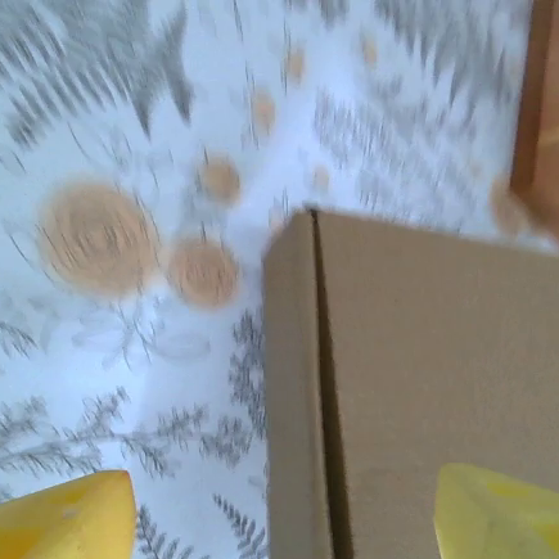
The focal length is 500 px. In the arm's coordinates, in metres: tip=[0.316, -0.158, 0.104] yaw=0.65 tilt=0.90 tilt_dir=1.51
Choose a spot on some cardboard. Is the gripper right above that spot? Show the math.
Cardboard: pixel (423, 352)
Where the gripper would land: (108, 457)
Offset right in the picture ≈ 0.084 m
Offset up in the picture ≈ 0.033 m
Picture right, in the arm's axes = (cos(yaw), sin(yaw)) = (cos(0.65), sin(0.65)) = (0.796, 0.605)
Picture up, in the arm's axes = (-sin(yaw), cos(yaw)) = (-0.605, 0.796)
Move = offset right × picture right + offset up × picture up = 0.084 × (0.796, 0.605) + 0.033 × (-0.605, 0.796) = (0.047, 0.077) m
New position = tip + move = (0.316, -0.158) + (0.047, 0.077) = (0.363, -0.081) m
Distance to move = √(0.047² + 0.077²) = 0.090 m
Lined up (within 0.02 m)? 0.090 ≥ 0.02, so no
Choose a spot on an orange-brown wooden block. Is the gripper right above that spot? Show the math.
Orange-brown wooden block: pixel (558, 179)
Where the gripper would land: (108, 457)
Offset right in the picture ≈ 0.322 m
Offset up in the picture ≈ 0.177 m
Picture right, in the arm's axes = (cos(yaw), sin(yaw)) = (cos(0.65), sin(0.65)) = (0.796, 0.605)
Picture up, in the arm's axes = (-sin(yaw), cos(yaw)) = (-0.605, 0.796)
Move = offset right × picture right + offset up × picture up = 0.322 × (0.796, 0.605) + 0.177 × (-0.605, 0.796) = (0.149, 0.336) m
New position = tip + move = (0.316, -0.158) + (0.149, 0.336) = (0.465, 0.178) m
Distance to move = √(0.149² + 0.336²) = 0.368 m
Lined up (within 0.02 m)? 0.368 ≥ 0.02, so no
